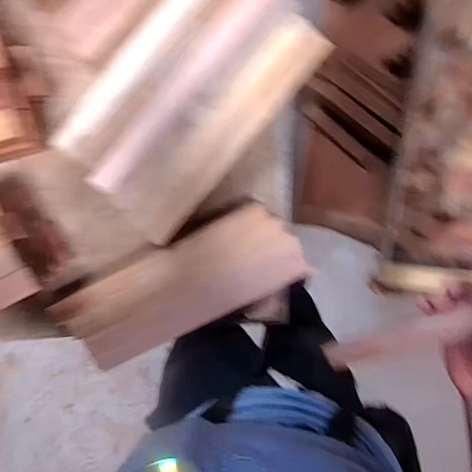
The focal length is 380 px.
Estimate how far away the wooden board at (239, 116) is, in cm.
47.0
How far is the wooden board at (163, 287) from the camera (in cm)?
53.1
